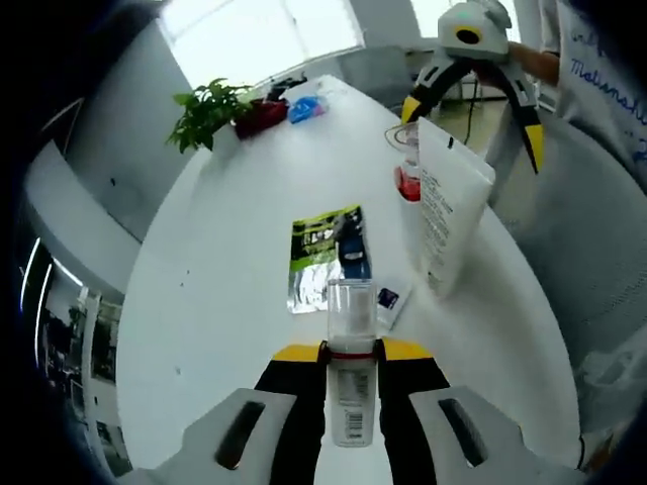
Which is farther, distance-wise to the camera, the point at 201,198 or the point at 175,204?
the point at 175,204

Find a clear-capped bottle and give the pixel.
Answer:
(352, 344)

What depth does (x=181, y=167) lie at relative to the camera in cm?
175.1

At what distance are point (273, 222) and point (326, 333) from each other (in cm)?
23.1

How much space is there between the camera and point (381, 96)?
1203mm

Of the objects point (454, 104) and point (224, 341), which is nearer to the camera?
point (224, 341)

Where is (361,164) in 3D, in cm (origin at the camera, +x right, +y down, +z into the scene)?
(3.3, -16.6, 39.7)

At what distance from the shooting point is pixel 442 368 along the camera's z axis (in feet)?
0.592

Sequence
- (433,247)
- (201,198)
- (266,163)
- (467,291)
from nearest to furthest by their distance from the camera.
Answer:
(433,247) < (467,291) < (266,163) < (201,198)

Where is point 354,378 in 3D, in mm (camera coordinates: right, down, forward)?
(6, 73, 105)

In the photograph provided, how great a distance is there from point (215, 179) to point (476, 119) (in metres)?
2.368

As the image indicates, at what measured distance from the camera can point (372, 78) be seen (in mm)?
1096

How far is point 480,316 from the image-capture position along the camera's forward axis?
7.64 inches

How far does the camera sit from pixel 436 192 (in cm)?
10.9

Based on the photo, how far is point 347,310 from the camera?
109mm

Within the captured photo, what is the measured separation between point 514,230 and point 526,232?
0.069 feet

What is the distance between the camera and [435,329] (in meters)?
0.205

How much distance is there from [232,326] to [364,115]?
61.3 centimetres
